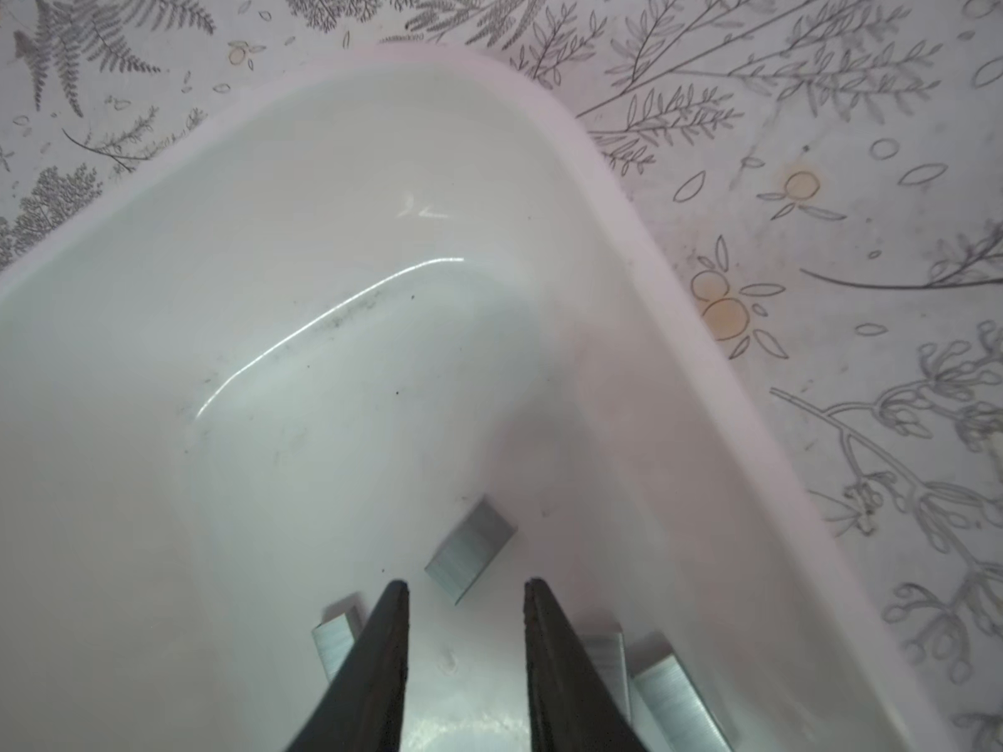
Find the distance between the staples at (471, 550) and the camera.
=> about 4.9 in
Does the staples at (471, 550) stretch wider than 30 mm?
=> nope
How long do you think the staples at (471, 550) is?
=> about 1.1 in
